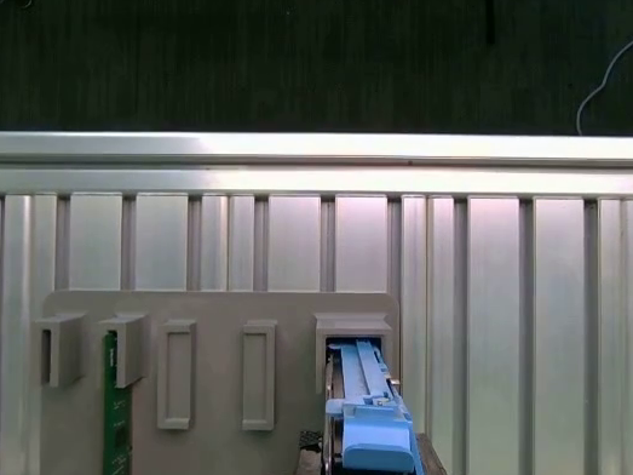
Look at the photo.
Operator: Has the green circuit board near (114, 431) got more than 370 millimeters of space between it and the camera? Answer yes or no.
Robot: no
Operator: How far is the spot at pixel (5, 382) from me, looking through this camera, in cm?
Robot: 28.7
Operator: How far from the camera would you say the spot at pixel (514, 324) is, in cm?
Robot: 28.1
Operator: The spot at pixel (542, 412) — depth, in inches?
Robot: 11.0
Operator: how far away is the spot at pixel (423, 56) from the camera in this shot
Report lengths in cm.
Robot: 109.9
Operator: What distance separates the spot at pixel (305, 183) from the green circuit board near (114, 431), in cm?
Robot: 17.3
